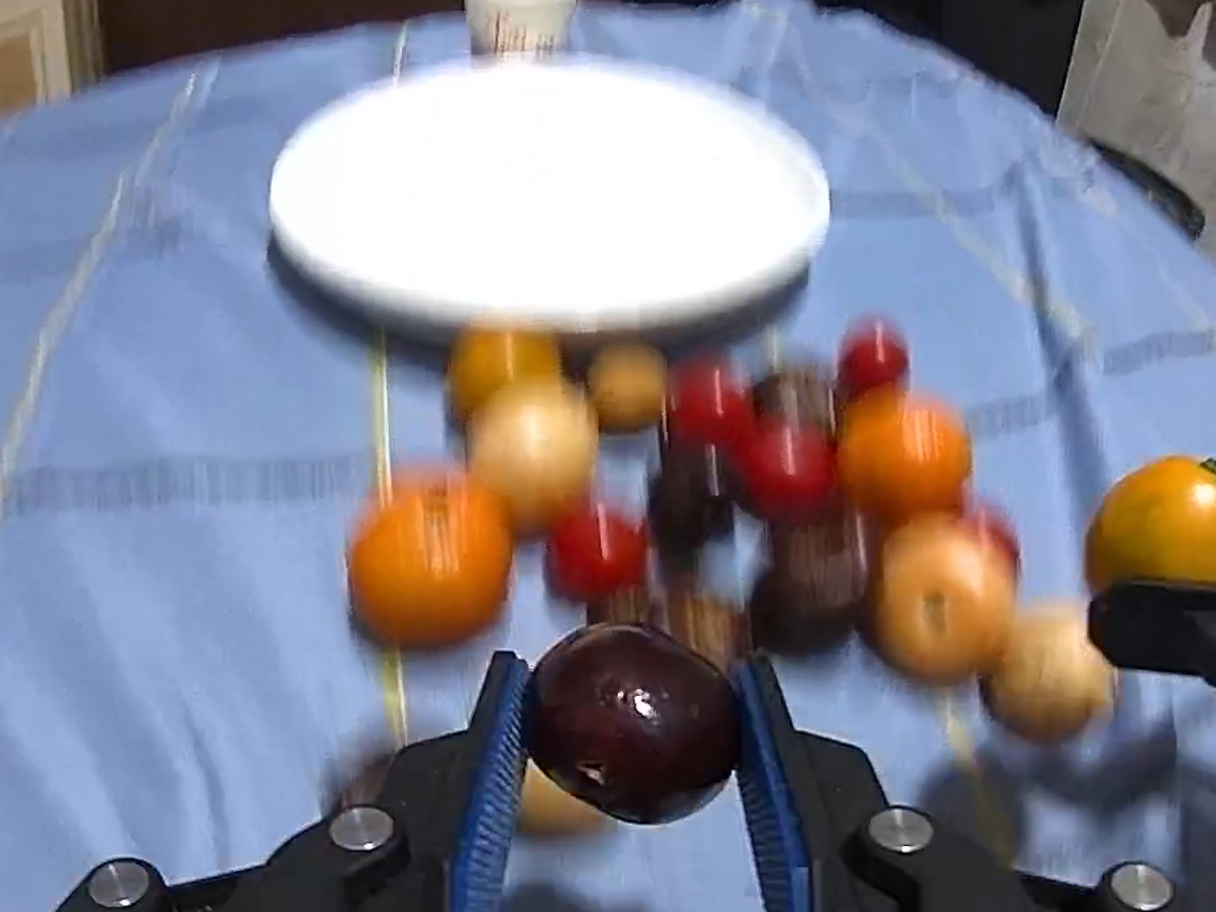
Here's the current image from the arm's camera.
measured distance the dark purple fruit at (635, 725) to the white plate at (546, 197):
13 inches
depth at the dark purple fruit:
4 inches
